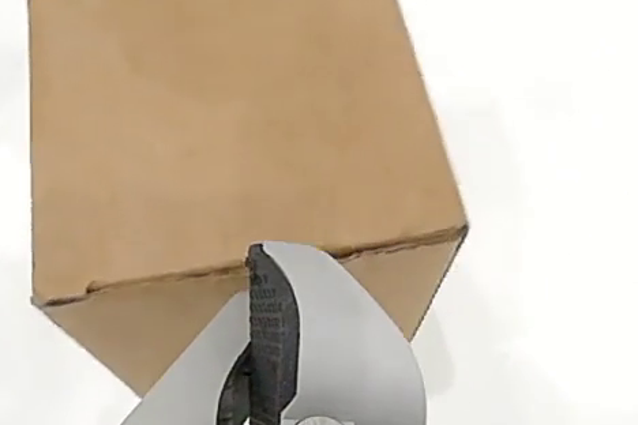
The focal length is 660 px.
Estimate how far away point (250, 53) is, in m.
0.137
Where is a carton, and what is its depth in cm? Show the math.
Position in the image: (235, 123)
Edge pixels: (32, 202), (436, 120)
Apparent size = sqrt((436 - 32)^2 + (202 - 120)^2) = 412 px
Physical size ≈ 8.1 cm
Distance from the camera = focal length * physical size / apparent size = 660 * 8.1 / 412 = 13.0 cm
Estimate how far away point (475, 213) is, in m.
0.208
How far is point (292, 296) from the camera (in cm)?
10.1
